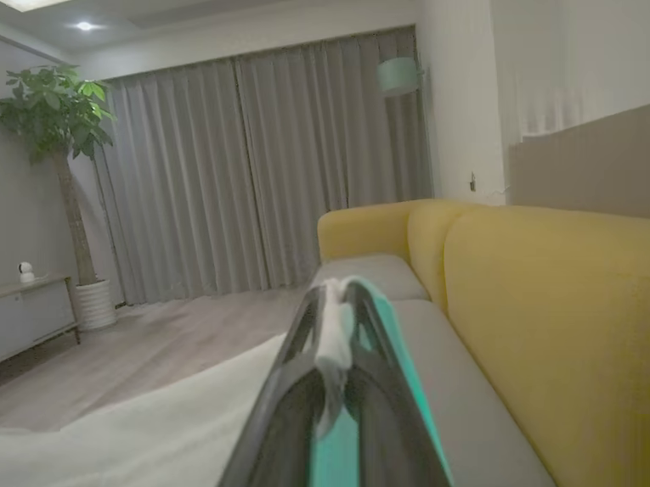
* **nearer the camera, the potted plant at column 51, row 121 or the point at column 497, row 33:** the point at column 497, row 33
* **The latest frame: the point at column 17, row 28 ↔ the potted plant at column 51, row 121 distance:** 0.81 metres
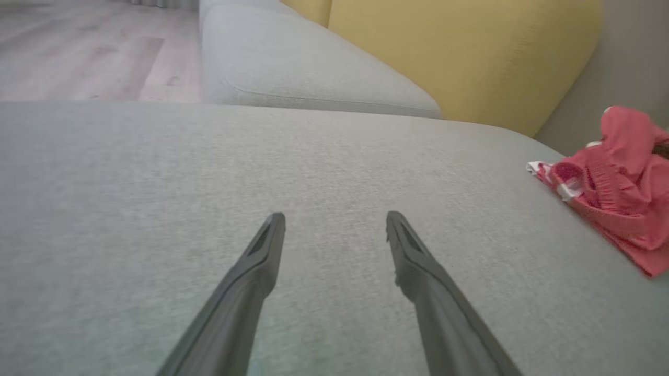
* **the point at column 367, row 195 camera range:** 0.20 metres
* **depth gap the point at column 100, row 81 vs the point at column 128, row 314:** 0.94 metres
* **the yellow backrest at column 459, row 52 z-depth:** 0.65 metres
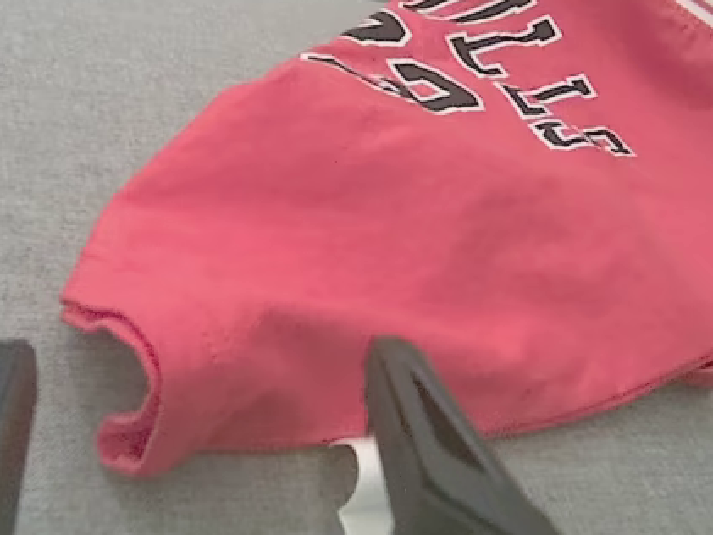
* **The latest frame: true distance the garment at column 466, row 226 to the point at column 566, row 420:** 0.06 metres
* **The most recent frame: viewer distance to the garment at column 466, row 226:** 0.24 metres
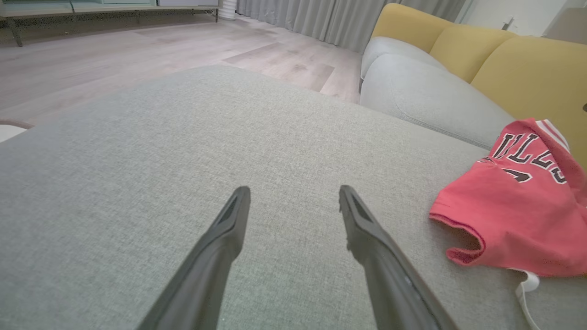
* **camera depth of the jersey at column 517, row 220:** 0.20 metres
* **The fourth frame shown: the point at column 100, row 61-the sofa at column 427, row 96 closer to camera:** the sofa at column 427, row 96
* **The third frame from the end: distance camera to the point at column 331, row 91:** 0.51 metres
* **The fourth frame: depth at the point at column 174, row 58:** 1.38 metres
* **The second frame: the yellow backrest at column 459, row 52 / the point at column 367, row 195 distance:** 0.66 metres
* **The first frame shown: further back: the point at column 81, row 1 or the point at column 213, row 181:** the point at column 213, row 181
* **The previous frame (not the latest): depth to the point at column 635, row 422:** 0.24 metres
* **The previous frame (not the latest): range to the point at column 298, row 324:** 0.17 metres
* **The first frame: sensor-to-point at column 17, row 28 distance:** 3.09 metres
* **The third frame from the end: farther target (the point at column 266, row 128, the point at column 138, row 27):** the point at column 138, row 27
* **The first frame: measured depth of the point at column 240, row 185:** 3.77 metres
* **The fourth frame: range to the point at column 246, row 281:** 0.14 metres
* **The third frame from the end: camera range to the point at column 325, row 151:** 0.24 metres
